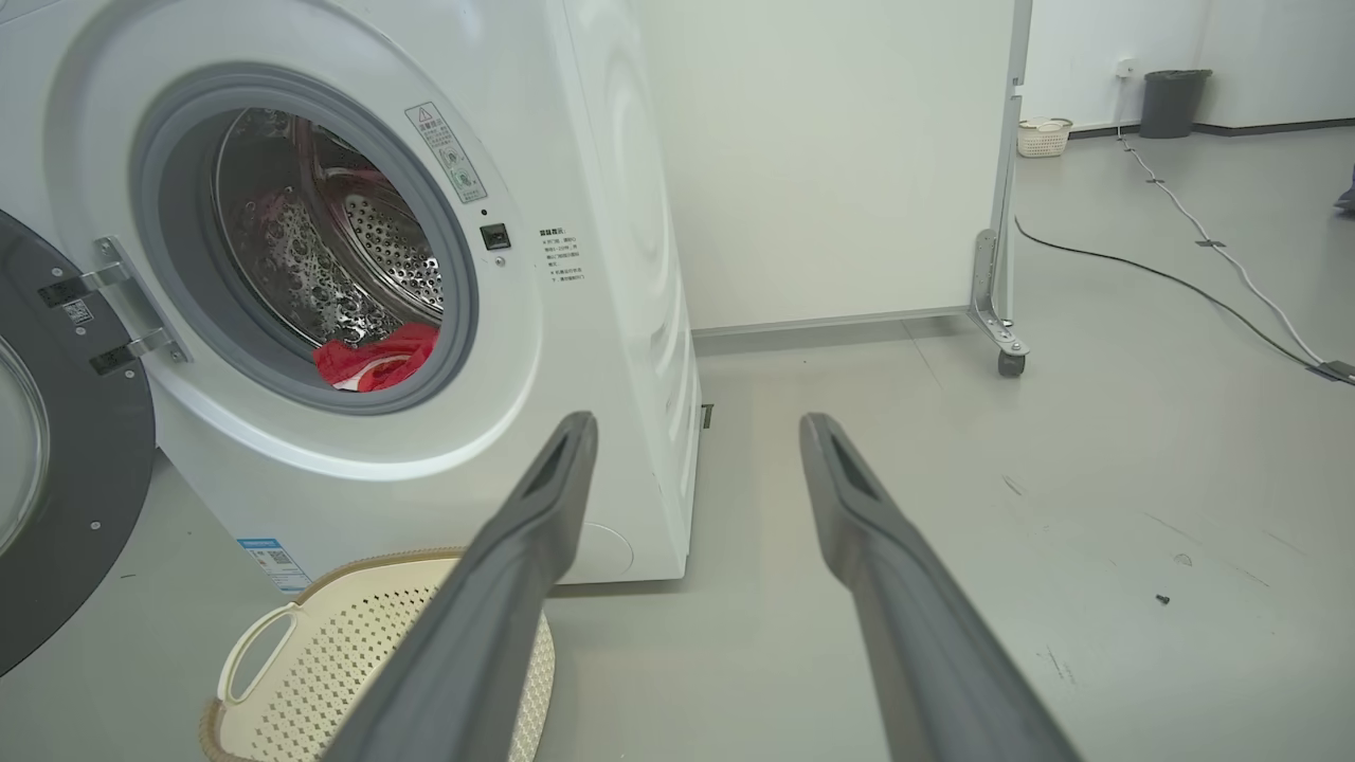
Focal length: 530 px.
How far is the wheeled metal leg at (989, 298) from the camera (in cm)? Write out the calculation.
Real size ≈ 25.4 cm
Endpoints: (975, 248), (1011, 376)
Size in the image = √((1011 − 975)² + (376 − 248)²) = 133 px
Distance = focal length × real size / size in the image = 530 × 25.4 / 133 = 101.2 cm
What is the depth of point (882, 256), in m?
1.010
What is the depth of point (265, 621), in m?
0.516
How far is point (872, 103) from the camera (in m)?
0.859
